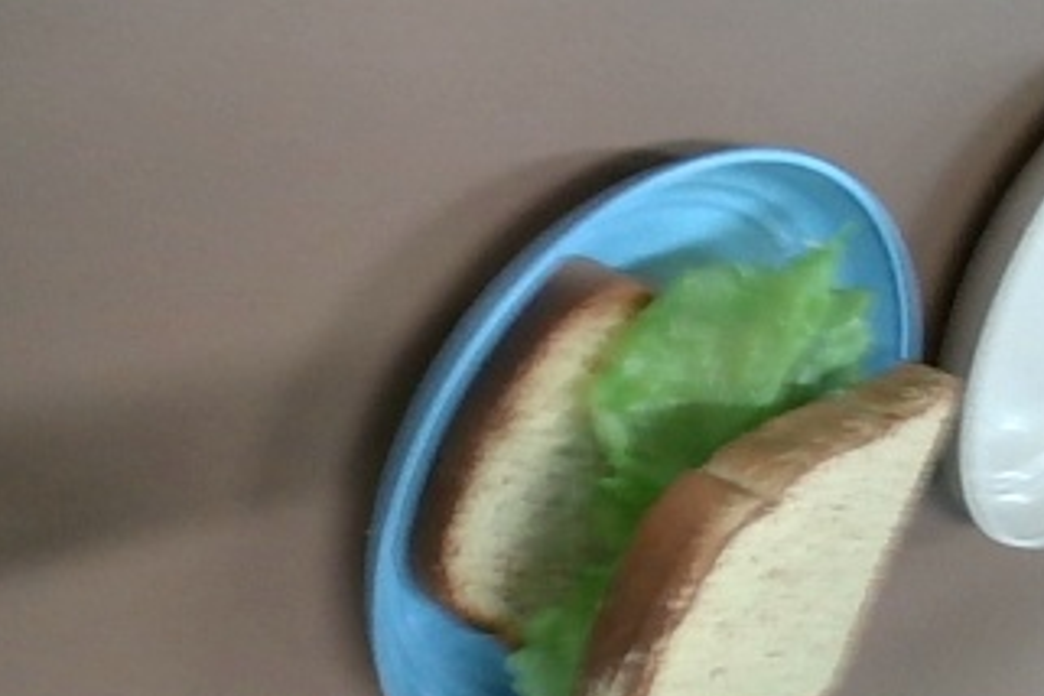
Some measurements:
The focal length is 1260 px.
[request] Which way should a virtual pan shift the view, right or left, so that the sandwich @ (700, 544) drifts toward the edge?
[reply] Left
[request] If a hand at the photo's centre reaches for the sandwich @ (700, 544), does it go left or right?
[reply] Right
